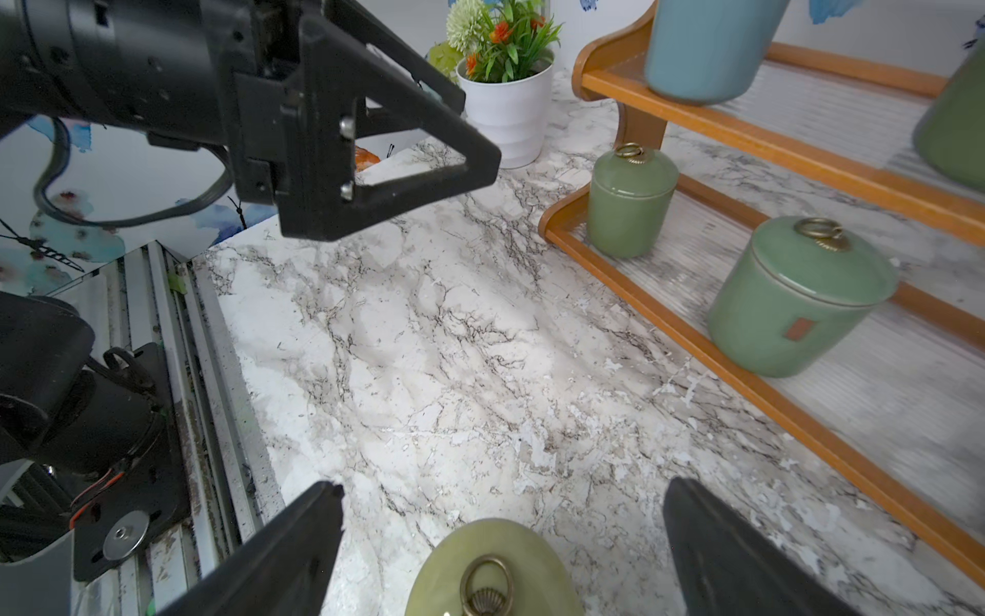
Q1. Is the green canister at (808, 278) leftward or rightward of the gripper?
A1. Right, judging by the image.

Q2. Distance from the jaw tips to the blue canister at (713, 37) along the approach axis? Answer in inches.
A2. About 7.7 in, forward only.

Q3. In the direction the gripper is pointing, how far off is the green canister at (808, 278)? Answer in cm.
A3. I'd say 13.4 cm.

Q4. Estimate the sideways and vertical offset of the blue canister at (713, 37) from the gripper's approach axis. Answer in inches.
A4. You'd move 5.2 in to the right and 5.2 in up.

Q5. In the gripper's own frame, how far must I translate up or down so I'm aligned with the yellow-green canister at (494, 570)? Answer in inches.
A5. Move the gripper 3.0 in down.

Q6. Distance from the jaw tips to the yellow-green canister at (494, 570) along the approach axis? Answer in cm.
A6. 2.5 cm.

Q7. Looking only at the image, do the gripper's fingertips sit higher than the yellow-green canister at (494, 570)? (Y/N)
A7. Y.

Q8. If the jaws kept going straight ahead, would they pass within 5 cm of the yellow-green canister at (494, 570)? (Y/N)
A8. N.

